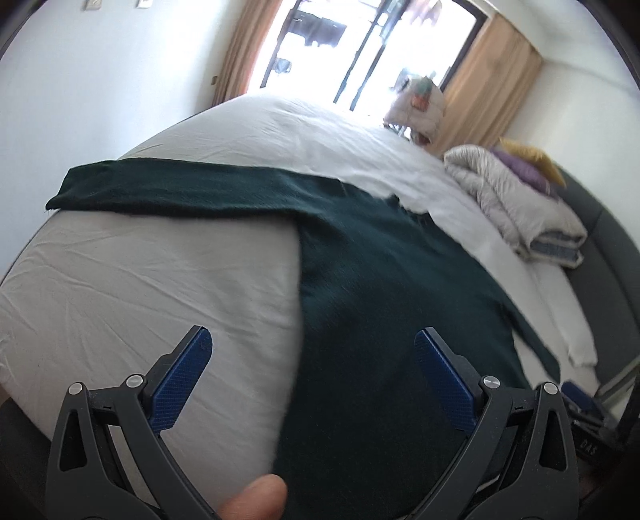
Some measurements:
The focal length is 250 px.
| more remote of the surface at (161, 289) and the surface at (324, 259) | the surface at (324, 259) |
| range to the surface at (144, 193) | 26.0 cm |
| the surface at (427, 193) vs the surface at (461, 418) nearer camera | the surface at (461, 418) |
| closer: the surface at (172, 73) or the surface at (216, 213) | the surface at (216, 213) |
